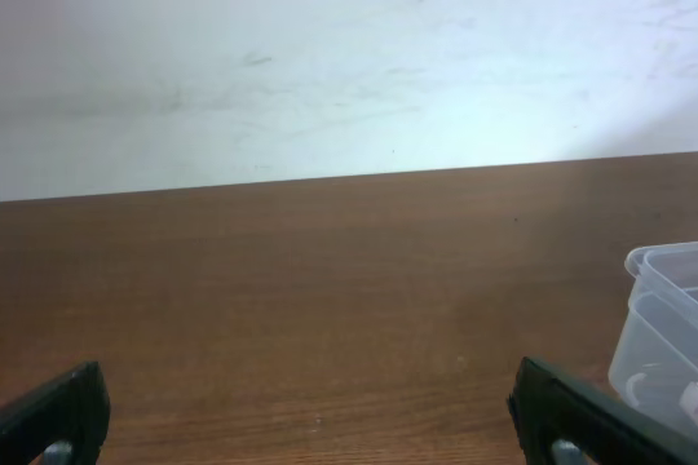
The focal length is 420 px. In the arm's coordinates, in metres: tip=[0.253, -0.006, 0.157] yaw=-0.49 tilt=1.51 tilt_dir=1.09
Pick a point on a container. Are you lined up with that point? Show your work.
Container: at (670, 354)
Where the gripper would land if lowered straight down: below the picture
Gap right in the picture ≈ 0.209 m
Gap up in the picture ≈ 0.117 m
Picture right, in the arm's axes = (cos(yaw), sin(yaw)) = (cos(-0.49), sin(-0.49)) = (0.882, -0.471)
Picture up, in the arm's axes = (-sin(yaw), cos(yaw)) = (0.471, 0.882)
Move = gap right × picture right + gap up × picture up = 0.209 × (0.882, -0.471) + 0.117 × (0.471, 0.882) = (0.239, 0.005) m
Goal = tip + move = (0.253, -0.006) + (0.239, 0.005) = (0.492, -0.001) m
Distance to move = √(0.239² + 0.005²) = 0.239 m
Lined up (within 0.02 m)? 0.239 ≥ 0.02, so no
